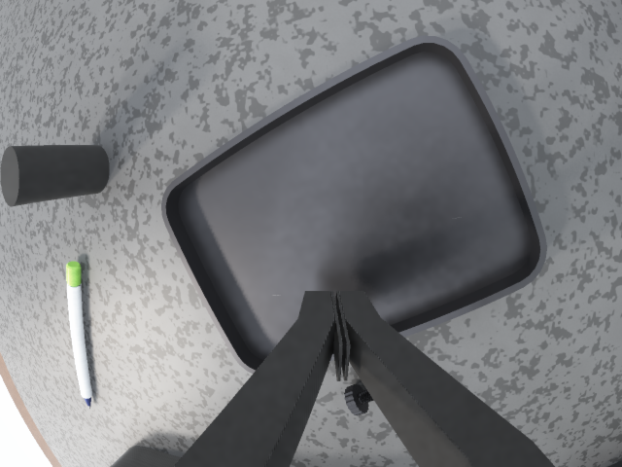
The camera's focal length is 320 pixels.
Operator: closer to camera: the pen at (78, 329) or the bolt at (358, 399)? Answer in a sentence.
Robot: From the camera's viewpoint, the closer of the pen at (78, 329) and the bolt at (358, 399) is the bolt.
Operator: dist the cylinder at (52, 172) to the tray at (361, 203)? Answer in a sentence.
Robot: Taking depth into account, the cylinder at (52, 172) and the tray at (361, 203) are 14.1cm apart.
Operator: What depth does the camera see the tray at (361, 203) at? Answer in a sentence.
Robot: Looking through the camera, the tray at (361, 203) is about 11.6cm away.
